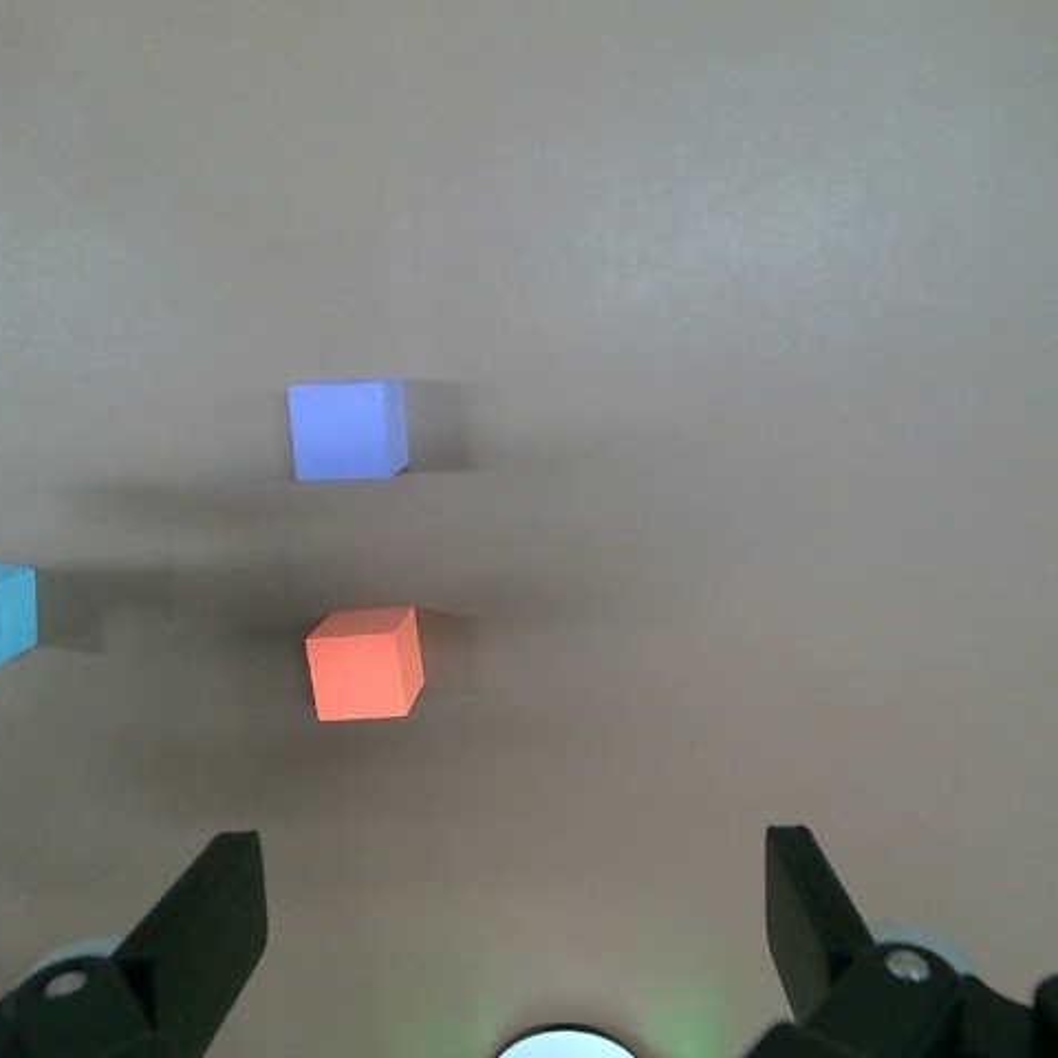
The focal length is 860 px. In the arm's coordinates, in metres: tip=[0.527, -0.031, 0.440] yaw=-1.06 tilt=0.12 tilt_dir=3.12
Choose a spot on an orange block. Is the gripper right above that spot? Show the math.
Orange block: pixel (362, 651)
Going straight down, the gripper lands at: (590, 477)
Error right in the image ≈ -0.152 m
Error up in the image ≈ -0.110 m
Image right, in the arm's axes = (cos(yaw), sin(yaw)) = (cos(-1.06), sin(-1.06)) = (0.489, -0.872)
Image up, in the arm's axes = (-sin(yaw), cos(yaw)) = (0.872, 0.489)
Move = error right * image right + error up * image up = -0.152 * (0.489, -0.872) + (-0.110) * (0.872, 0.489) = (-0.170, 0.079) m
New position = tip + move = (0.527, -0.031) + (-0.170, 0.079) = (0.357, 0.048) m
Length of the move = sqrt((-0.170)^2 + 0.079^2) = 0.187 m
Lined up (within 0.02 m)? 0.187 >= 0.02, so no
